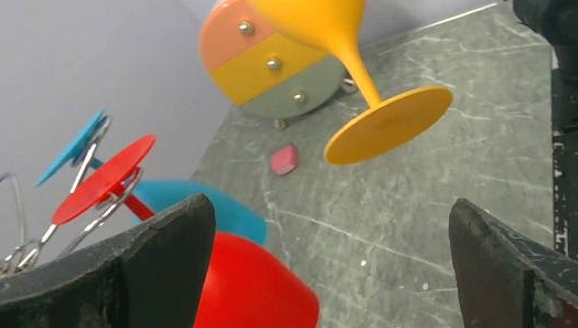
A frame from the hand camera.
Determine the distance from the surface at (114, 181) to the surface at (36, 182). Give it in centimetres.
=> 60.3 centimeters.
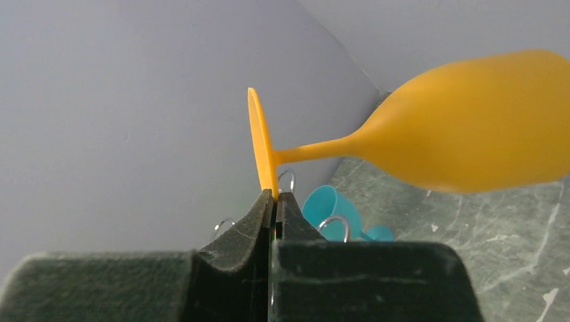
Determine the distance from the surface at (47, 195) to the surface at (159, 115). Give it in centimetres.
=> 24.9 centimeters.
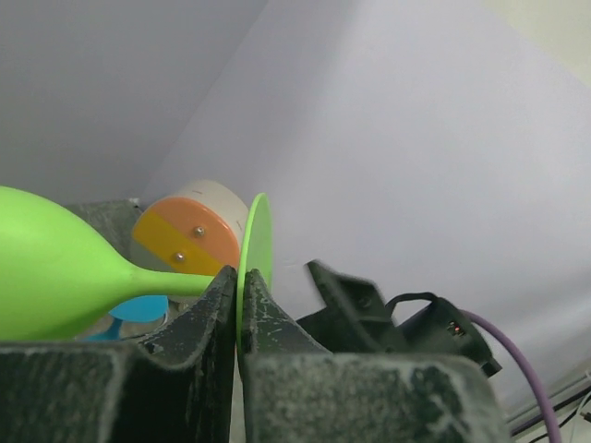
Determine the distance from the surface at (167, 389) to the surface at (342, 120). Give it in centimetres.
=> 91.1 centimeters.
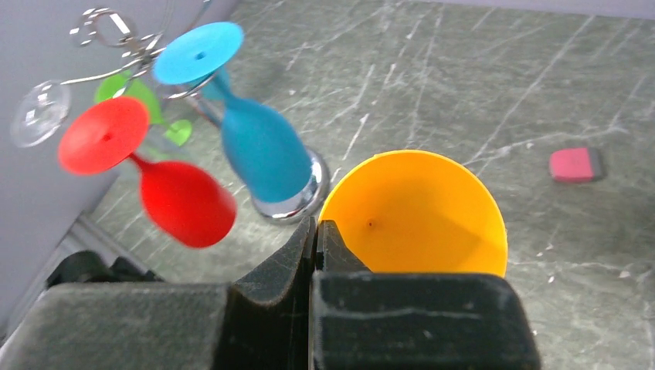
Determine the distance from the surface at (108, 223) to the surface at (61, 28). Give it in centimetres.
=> 39.0 centimeters.
